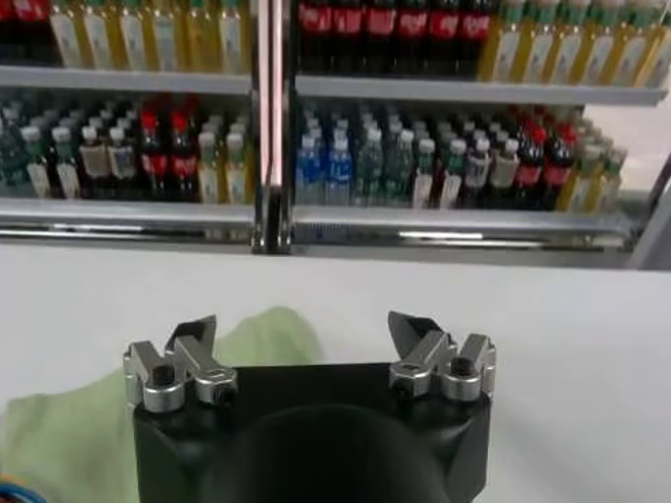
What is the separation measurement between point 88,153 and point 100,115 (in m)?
0.170

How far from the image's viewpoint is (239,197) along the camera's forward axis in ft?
3.769

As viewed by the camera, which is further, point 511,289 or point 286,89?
point 286,89

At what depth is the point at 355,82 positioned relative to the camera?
3.281 feet

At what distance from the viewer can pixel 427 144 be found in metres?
1.111

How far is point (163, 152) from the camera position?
1085 millimetres

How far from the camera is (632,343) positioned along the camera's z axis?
0.920 ft

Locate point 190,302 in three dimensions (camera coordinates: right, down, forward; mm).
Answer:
(-89, 31, 271)

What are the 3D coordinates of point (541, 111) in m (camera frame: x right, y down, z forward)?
(0.562, -0.383, 1.249)

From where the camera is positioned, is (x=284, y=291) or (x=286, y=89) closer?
(x=284, y=291)

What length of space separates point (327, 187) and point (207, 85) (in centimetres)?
37.7

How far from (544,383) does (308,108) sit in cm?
110.8

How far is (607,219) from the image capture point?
1141 millimetres

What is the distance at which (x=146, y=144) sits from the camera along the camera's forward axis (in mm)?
1072

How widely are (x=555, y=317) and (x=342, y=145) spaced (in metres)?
0.888

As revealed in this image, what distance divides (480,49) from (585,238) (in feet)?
1.725

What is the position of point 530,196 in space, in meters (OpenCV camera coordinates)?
(0.505, -0.143, 1.183)

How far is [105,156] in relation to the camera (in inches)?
42.27

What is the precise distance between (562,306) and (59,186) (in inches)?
47.30

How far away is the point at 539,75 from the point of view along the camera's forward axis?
1.048 meters
